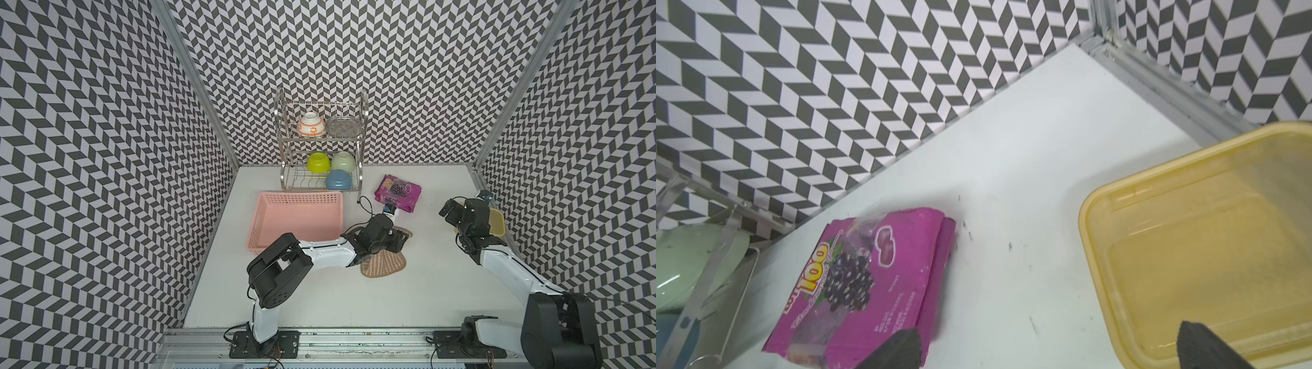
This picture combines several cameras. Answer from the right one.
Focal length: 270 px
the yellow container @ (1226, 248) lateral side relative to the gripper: right
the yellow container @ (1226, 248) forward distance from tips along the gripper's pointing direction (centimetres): 11
